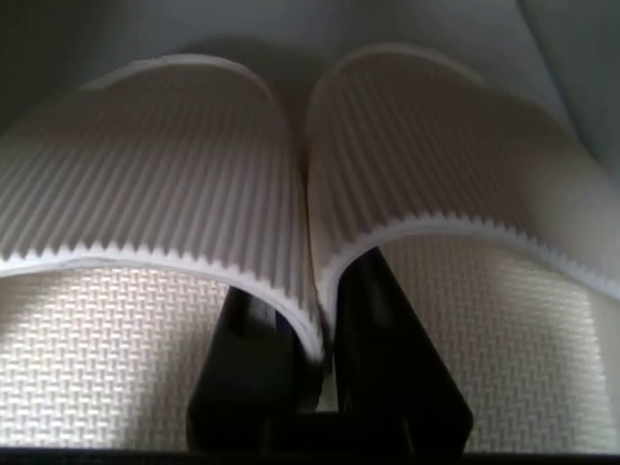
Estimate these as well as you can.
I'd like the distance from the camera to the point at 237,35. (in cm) It's about 22.2 centimetres away.
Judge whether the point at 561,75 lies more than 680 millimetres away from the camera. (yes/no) no
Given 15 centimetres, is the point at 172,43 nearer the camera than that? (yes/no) no
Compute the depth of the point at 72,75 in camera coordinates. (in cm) I'd estimate 22.4 centimetres.
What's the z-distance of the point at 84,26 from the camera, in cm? 21.3 centimetres.
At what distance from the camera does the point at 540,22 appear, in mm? 259 millimetres, roughly.
